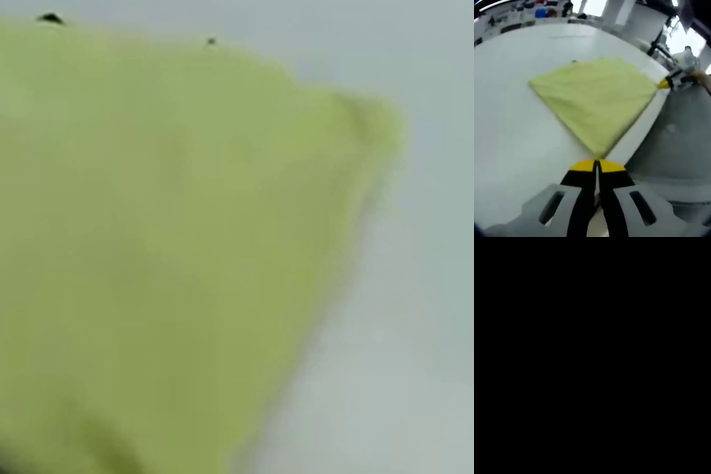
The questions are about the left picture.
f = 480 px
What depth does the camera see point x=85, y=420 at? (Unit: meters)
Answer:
about 0.122 meters
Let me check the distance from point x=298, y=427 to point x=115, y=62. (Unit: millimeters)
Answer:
about 206 millimeters
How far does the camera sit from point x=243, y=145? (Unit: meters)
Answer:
about 0.198 meters
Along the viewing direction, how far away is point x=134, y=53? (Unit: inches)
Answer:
about 10.0 inches
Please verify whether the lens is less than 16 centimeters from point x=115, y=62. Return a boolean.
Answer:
false
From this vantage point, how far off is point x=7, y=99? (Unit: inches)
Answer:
about 9.0 inches
